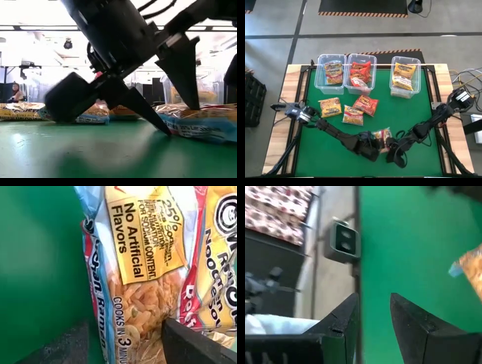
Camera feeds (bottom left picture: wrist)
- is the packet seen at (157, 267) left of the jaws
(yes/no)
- No.
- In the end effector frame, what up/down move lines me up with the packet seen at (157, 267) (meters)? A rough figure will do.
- Up 0.03 m.
